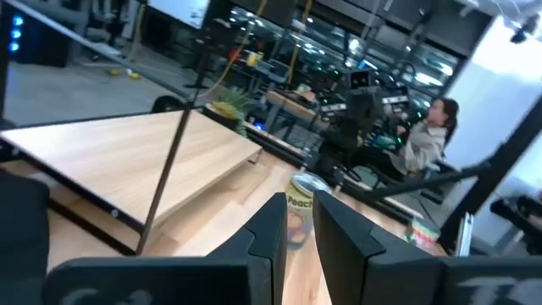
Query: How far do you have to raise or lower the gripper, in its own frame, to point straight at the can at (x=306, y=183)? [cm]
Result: Shift 12.4cm down.
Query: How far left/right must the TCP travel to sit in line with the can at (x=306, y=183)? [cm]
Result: Probably 3.7cm right.
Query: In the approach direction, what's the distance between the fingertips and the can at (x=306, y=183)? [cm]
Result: Around 27.4cm forward.
